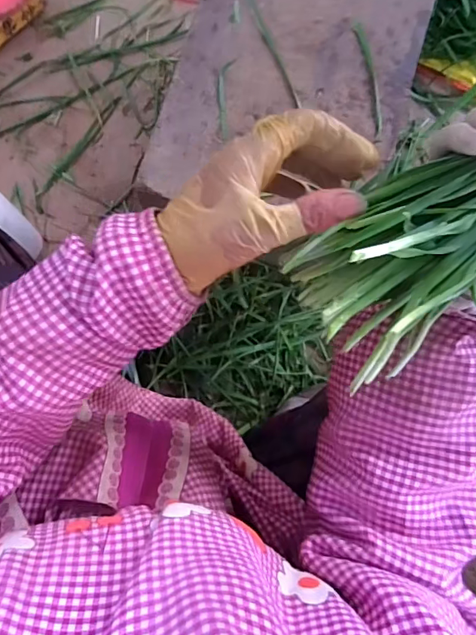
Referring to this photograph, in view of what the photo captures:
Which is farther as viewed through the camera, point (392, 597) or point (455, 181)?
point (392, 597)

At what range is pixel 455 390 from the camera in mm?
316

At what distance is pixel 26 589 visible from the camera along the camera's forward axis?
0.230 m

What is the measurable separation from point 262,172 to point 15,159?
0.669 m

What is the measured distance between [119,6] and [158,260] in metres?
0.774

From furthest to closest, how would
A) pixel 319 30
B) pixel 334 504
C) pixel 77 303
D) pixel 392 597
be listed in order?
pixel 319 30, pixel 334 504, pixel 392 597, pixel 77 303

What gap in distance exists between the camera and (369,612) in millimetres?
298

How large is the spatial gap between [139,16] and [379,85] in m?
0.469

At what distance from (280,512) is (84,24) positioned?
32.50 inches

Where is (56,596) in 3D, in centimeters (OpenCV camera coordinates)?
(-8.7, 13.3, 23.3)

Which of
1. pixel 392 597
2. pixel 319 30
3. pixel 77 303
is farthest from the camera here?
pixel 319 30

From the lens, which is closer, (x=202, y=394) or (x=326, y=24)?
(x=326, y=24)

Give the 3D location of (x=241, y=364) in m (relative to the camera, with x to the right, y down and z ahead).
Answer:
(0.006, 0.073, 0.743)

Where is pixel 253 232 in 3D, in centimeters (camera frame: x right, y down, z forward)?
(0.8, -4.4, 24.2)

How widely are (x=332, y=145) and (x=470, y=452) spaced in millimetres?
225

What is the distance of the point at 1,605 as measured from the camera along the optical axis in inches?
8.48

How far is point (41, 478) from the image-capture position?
36.7 cm

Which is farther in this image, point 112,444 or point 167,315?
point 112,444

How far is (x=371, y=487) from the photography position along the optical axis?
0.334 metres

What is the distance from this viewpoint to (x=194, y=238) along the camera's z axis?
0.808ft

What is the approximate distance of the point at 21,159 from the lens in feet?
2.520

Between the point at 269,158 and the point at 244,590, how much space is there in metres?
0.215

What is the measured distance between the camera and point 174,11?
2.610ft
